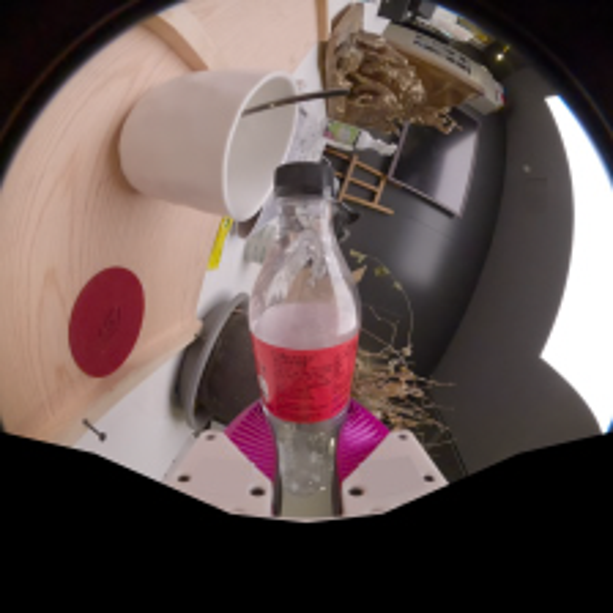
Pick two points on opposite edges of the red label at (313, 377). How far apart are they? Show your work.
True span ≈ 4.2 cm
Opposite edges: (258, 377), (351, 377)
Span in the image = 351 − 258 = 93 px
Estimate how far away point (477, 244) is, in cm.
217.5
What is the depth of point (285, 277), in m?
0.089
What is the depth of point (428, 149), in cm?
183.5
